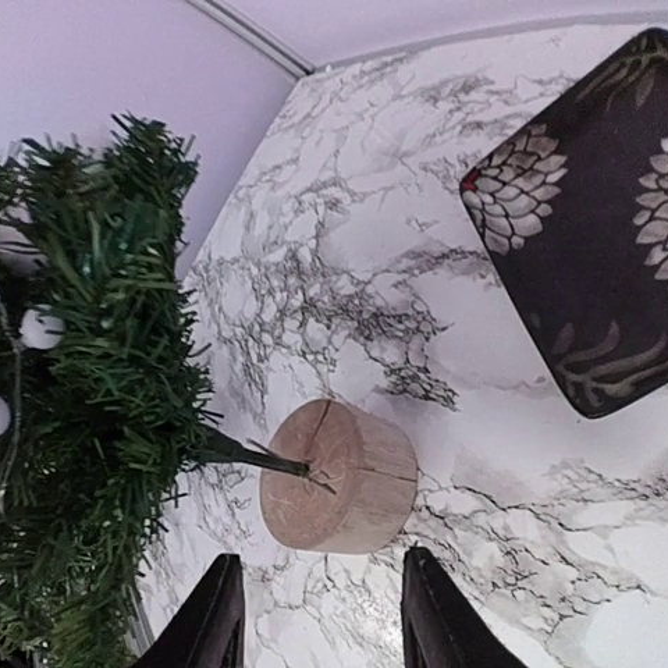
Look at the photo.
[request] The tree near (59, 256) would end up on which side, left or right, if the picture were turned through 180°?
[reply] right
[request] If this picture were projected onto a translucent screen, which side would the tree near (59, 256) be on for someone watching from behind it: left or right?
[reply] right
